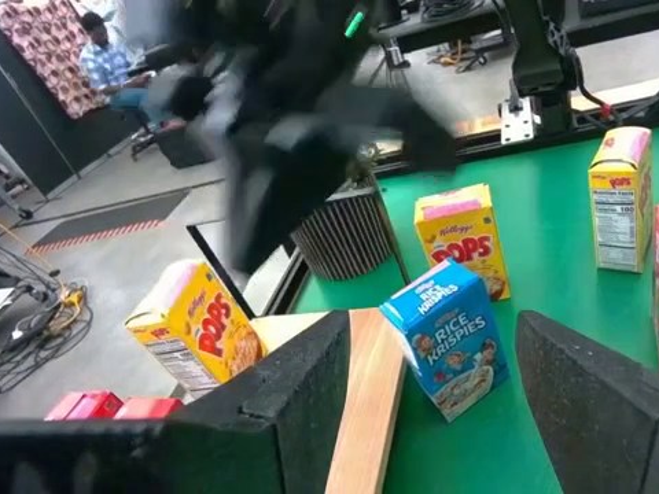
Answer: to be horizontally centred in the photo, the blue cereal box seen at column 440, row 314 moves left.
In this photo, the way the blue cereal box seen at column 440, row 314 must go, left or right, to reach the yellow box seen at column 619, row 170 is right.
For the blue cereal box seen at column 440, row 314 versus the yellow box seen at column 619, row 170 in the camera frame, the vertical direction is down.
